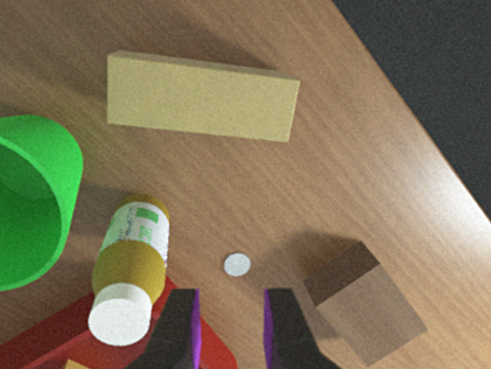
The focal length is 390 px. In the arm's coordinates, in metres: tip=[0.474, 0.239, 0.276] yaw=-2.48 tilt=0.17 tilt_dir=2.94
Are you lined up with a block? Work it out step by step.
Block: pixel (200, 96)
Spot straight below the gripper: (201, 134)
Offset right in the picture ~ -0.002 m
Offset up in the picture ~ 0.035 m
Picture right, in the arm's axes = (cos(yaw), sin(yaw)) = (cos(-2.48), sin(-2.48)) = (-0.789, -0.614)
Picture up, in the arm's axes = (-sin(yaw), cos(yaw)) = (0.614, -0.789)
Move = offset right * picture right + offset up * picture up = -0.002 * (-0.789, -0.614) + 0.035 * (0.614, -0.789) = (0.023, -0.026) m
Goal = tip + move = (0.474, 0.239) + (0.023, -0.026) = (0.497, 0.213) m
Length of the move = sqrt(0.023**2 + (-0.026)**2) = 0.035 m
Lined up (within 0.02 m)? 0.035 >= 0.02, so no
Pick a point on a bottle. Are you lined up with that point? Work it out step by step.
Bottle: pixel (130, 270)
Spot straight below the gripper: (201, 134)
Offset right in the picture ~ -0.045 m
Offset up in the picture ~ -0.050 m
Picture right, in the arm's axes = (cos(yaw), sin(yaw)) = (cos(-2.48), sin(-2.48)) = (-0.789, -0.614)
Picture up, in the arm's axes = (-sin(yaw), cos(yaw)) = (0.614, -0.789)
Move = offset right * picture right + offset up * picture up = -0.045 * (-0.789, -0.614) + (-0.050) * (0.614, -0.789) = (0.005, 0.067) m
Goal = tip + move = (0.474, 0.239) + (0.005, 0.067) = (0.479, 0.306) m
Length of the move = sqrt(0.005**2 + 0.067**2) = 0.067 m
Lined up (within 0.02 m)? 0.067 >= 0.02, so no
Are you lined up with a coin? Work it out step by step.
Coin: pixel (237, 264)
Spot straight below the gripper: (201, 134)
Offset right in the picture ~ 0.028 m
Offset up in the picture ~ -0.113 m
Picture right, in the arm's axes = (cos(yaw), sin(yaw)) = (cos(-2.48), sin(-2.48)) = (-0.789, -0.614)
Picture up, in the arm's axes = (-sin(yaw), cos(yaw)) = (0.614, -0.789)
Move = offset right * picture right + offset up * picture up = 0.028 * (-0.789, -0.614) + (-0.113) * (0.614, -0.789) = (-0.091, 0.072) m
Goal = tip + move = (0.474, 0.239) + (-0.091, 0.072) = (0.383, 0.311) m
Length of the move = sqrt((-0.091)**2 + 0.072**2) = 0.116 m
Lined up (within 0.02 m)? 0.116 >= 0.02, so no
